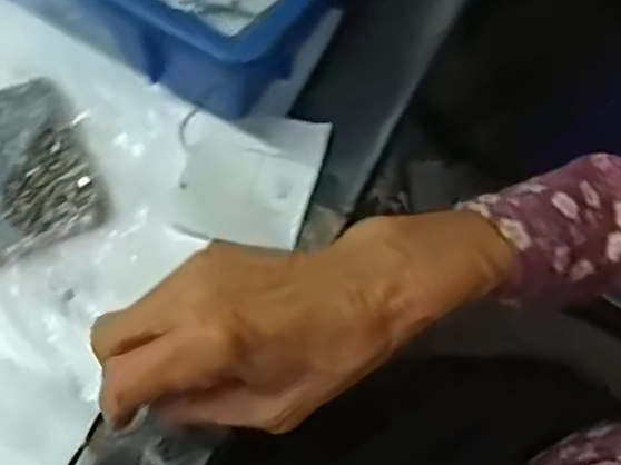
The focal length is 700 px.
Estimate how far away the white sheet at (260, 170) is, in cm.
38.2
